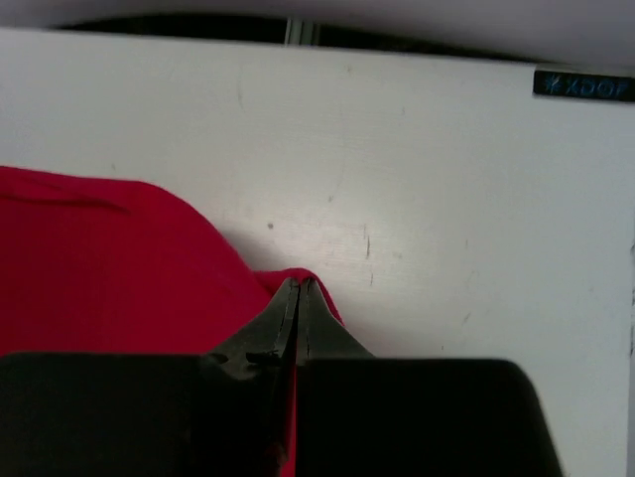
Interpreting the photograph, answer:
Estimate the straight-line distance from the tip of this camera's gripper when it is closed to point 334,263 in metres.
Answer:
0.283

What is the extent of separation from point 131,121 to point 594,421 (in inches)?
24.12

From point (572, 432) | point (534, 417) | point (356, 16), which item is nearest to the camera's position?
point (534, 417)

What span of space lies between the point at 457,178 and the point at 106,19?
0.494 meters

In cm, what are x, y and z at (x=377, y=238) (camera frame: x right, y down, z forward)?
(6.6, -0.6, 43.0)

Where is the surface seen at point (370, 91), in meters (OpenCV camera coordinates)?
(0.061, -0.177, 0.450)

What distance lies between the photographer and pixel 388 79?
17.73 inches

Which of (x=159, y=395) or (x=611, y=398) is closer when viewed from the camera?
(x=159, y=395)

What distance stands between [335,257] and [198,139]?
215 millimetres

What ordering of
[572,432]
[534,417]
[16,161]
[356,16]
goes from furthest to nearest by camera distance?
[16,161] > [356,16] > [572,432] > [534,417]

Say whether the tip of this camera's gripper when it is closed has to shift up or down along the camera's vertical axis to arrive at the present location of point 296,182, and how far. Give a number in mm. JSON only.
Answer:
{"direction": "up", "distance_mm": 88}

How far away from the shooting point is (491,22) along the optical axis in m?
0.403

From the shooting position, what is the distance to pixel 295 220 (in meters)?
0.440

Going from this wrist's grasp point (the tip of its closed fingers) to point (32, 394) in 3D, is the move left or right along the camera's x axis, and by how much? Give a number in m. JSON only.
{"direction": "left", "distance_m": 0.017}

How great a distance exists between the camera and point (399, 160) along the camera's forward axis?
43.9 centimetres

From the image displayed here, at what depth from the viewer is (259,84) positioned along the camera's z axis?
46.3 cm

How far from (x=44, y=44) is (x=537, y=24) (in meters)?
0.586

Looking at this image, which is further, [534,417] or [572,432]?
[572,432]

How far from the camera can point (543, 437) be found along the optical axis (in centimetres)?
3.0

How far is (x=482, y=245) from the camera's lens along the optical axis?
0.420m

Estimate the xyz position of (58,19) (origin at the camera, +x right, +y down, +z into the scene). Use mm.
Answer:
(-345, -299, 510)

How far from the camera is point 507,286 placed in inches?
16.28

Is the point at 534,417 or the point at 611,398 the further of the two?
the point at 611,398

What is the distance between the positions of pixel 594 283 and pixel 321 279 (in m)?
0.290

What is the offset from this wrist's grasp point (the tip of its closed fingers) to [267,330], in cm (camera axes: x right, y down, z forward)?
(-0.6, 0.4, -5.7)

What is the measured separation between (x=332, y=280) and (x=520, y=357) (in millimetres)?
212

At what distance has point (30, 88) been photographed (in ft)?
1.603
